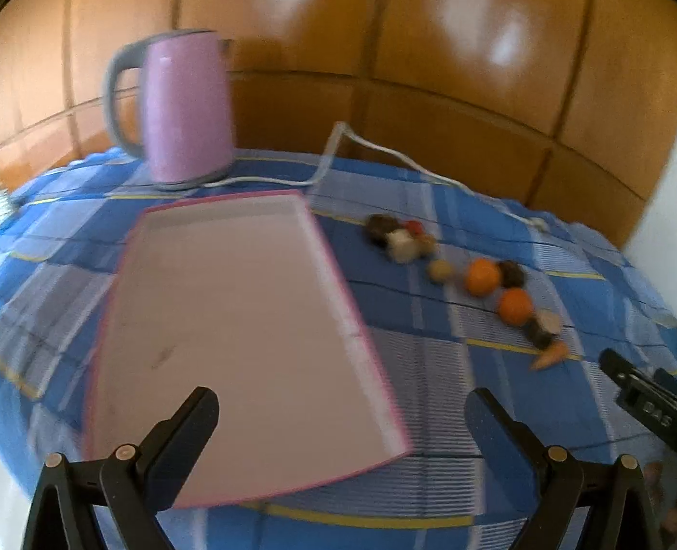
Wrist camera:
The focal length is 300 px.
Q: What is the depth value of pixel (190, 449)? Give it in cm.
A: Its depth is about 7.3 centimeters.
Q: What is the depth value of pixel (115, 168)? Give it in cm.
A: Its depth is about 46.0 centimeters.
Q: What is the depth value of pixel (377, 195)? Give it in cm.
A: Its depth is about 42.1 centimeters.
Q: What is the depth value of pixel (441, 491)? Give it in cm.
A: Its depth is about 13.9 centimeters.
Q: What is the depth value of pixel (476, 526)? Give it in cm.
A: Its depth is about 12.0 centimeters.
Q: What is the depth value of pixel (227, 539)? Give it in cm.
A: Its depth is about 10.7 centimeters.
